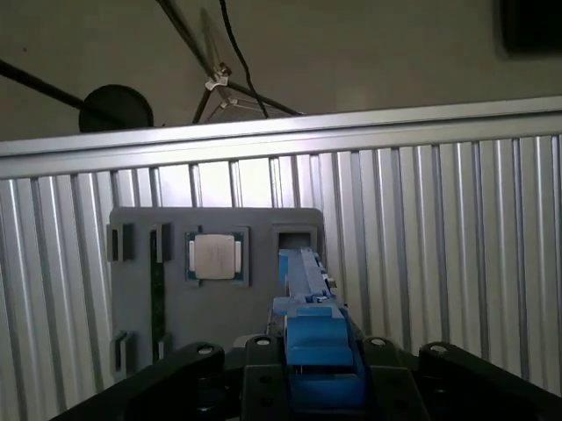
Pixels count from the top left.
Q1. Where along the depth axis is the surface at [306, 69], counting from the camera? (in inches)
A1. Somewhere near 45.0 inches.

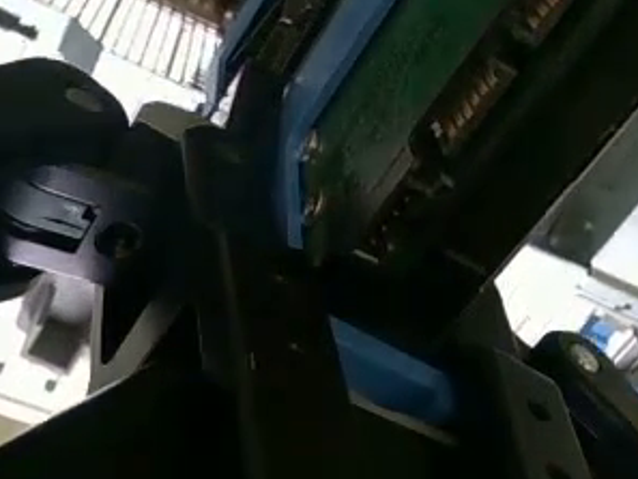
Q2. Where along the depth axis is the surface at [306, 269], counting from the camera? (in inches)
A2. Somewhere near 3.9 inches.

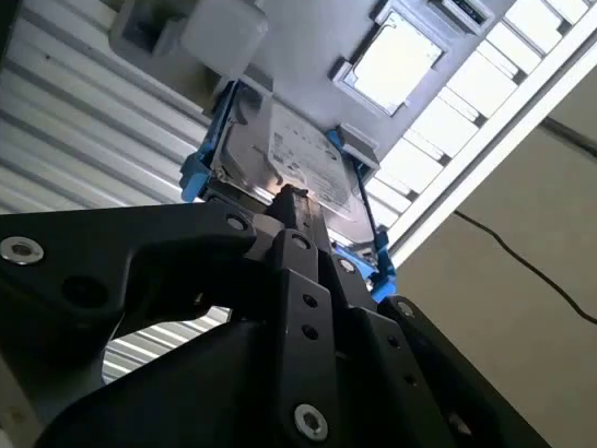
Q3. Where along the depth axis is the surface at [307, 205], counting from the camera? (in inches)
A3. Somewhere near 6.3 inches.

